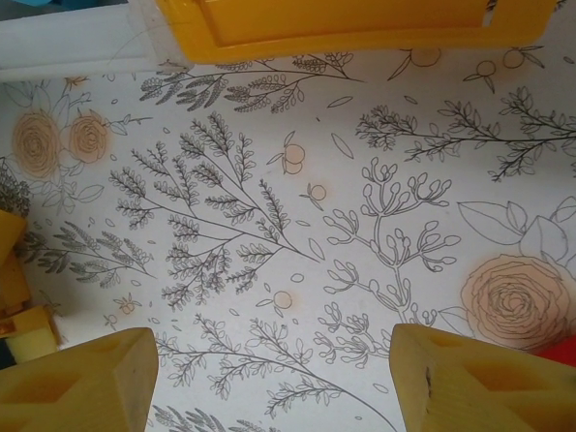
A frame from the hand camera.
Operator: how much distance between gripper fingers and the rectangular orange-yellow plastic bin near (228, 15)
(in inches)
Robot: About 4 in straight-line.
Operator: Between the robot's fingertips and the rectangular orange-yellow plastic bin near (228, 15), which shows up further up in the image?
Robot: The rectangular orange-yellow plastic bin near (228, 15) is further up in the image.
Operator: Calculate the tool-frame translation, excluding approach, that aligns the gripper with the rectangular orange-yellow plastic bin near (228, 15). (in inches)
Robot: It's 1 in to the left and 3 in up.
